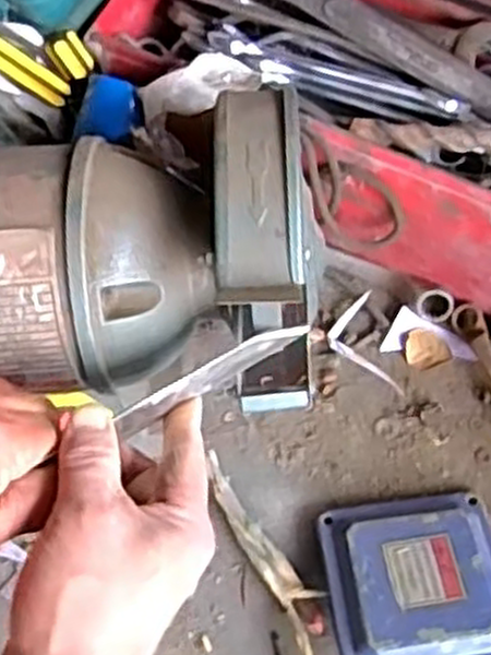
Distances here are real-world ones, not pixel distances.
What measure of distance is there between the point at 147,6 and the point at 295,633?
44.8 cm

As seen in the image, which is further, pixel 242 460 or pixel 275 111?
pixel 242 460

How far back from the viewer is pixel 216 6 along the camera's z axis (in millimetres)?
616

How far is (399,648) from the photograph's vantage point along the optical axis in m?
0.49

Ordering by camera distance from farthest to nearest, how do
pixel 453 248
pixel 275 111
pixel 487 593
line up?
pixel 453 248 → pixel 487 593 → pixel 275 111

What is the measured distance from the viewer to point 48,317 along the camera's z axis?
1.405 ft

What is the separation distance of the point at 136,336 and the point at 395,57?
0.29 metres

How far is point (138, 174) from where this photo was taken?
17.99 inches

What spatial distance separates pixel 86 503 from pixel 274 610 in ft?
0.73

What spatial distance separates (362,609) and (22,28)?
428 mm

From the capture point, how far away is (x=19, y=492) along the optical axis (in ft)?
1.21

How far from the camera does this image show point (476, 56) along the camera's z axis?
24.04 inches

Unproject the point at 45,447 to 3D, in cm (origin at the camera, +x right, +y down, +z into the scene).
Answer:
(-8.6, 5.1, 38.1)

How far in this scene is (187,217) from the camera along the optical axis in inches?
18.15

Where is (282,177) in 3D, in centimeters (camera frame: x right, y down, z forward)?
(1.7, -7.1, 40.9)

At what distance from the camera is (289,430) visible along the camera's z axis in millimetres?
589

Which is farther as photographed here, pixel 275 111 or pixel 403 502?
pixel 403 502

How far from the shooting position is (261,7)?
608mm

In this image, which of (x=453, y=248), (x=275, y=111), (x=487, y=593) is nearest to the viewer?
(x=275, y=111)

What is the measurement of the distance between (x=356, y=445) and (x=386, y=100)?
0.24m

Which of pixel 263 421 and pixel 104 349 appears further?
pixel 263 421

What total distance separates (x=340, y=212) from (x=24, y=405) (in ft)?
0.93

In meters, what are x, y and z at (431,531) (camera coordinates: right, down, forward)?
(0.115, 0.126, 0.531)
